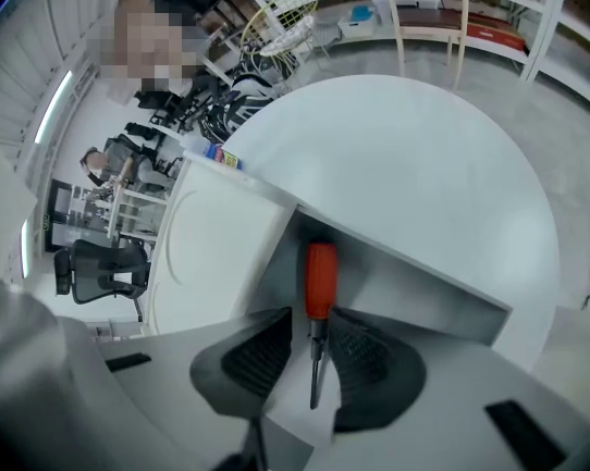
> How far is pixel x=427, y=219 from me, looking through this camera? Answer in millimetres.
~102 millimetres
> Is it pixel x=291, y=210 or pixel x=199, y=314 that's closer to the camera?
Pixel x=291, y=210
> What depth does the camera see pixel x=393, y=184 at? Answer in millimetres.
~116 millimetres
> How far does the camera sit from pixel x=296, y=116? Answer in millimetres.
~173 millimetres
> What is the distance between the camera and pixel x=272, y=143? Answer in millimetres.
~184 millimetres
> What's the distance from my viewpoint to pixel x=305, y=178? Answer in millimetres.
~157 millimetres
